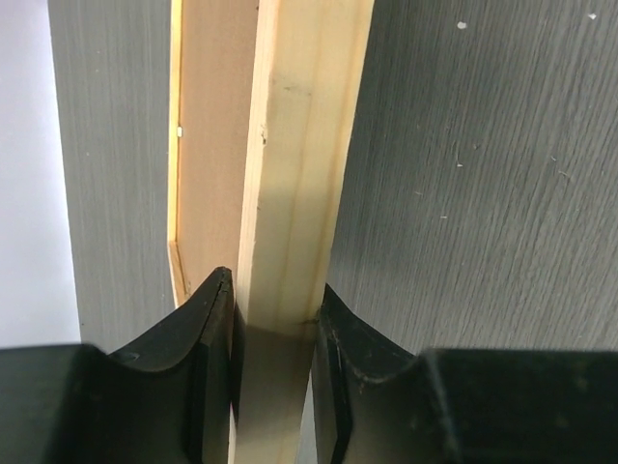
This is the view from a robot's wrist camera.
Input: Estimate the distance from the camera to the pale wood strip near (300, 145). Report lengths in meters. Tell me briefly.
Output: Estimated at 0.091 m.
Input: Estimate the distance from the camera to pixel (549, 171). Report lengths in meters. Tell me briefly.
Output: Estimated at 0.239 m.
Input: Estimate the distance from the camera to pixel (602, 75). Report lengths in meters. Tell me briefly.
Output: Estimated at 0.216 m.
